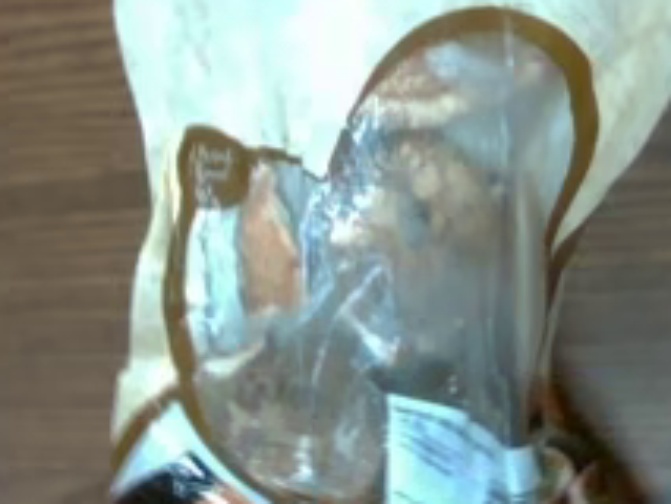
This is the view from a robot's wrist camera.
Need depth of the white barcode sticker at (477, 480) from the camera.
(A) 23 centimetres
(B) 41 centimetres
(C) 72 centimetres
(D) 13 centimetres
A
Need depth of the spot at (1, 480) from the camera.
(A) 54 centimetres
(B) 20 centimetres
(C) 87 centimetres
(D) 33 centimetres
D
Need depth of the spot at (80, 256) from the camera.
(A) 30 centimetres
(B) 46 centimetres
A
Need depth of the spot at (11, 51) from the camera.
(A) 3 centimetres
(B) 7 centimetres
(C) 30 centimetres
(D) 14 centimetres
C
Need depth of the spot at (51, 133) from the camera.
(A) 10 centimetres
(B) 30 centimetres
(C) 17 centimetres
B
